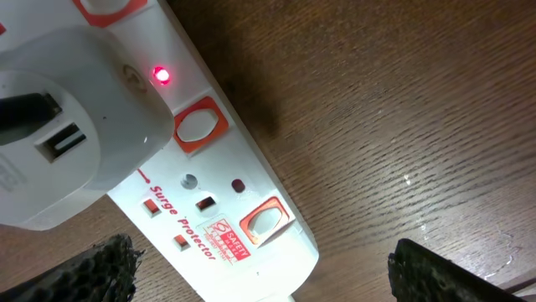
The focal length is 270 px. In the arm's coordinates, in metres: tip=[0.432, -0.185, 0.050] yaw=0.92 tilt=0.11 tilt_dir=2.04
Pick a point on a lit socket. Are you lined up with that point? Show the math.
Lit socket: at (226, 209)
Going straight down, the gripper lands at: (262, 203)
Error right in the picture ≈ -0.017 m
Error up in the picture ≈ -0.001 m
Picture right, in the arm's axes = (cos(yaw), sin(yaw)) = (cos(0.92), sin(0.92)) = (0.606, 0.796)
Picture up, in the arm's axes = (-sin(yaw), cos(yaw)) = (-0.796, 0.606)
Move = error right · picture right + error up · picture up = -0.017 · (0.606, 0.796) + (-0.001) · (-0.796, 0.606) = (-0.010, -0.014) m
Goal = tip + move = (0.432, -0.185) + (-0.010, -0.014) = (0.422, -0.199) m
Length of the move = √((-0.010)² + (-0.014)²) = 0.017 m
Lined up (within 0.02 m)? 0.017 < 0.02, so yes
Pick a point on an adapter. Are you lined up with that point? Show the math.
Adapter: at (58, 143)
Going straight down, the gripper lands at: (262, 203)
Error right in the picture ≈ -0.059 m
Error up in the picture ≈ 0.041 m
Picture right, in the arm's axes = (cos(yaw), sin(yaw)) = (cos(0.92), sin(0.92)) = (0.606, 0.796)
Picture up, in the arm's axes = (-sin(yaw), cos(yaw)) = (-0.796, 0.606)
Move = error right · picture right + error up · picture up = -0.059 · (0.606, 0.796) + 0.041 · (-0.796, 0.606) = (-0.068, -0.022) m
Goal = tip + move = (0.432, -0.185) + (-0.068, -0.022) = (0.364, -0.207) m
Length of the move = √((-0.068)² + (-0.022)²) = 0.071 m
Lined up (within 0.02 m)? 0.071 ≥ 0.02, so no
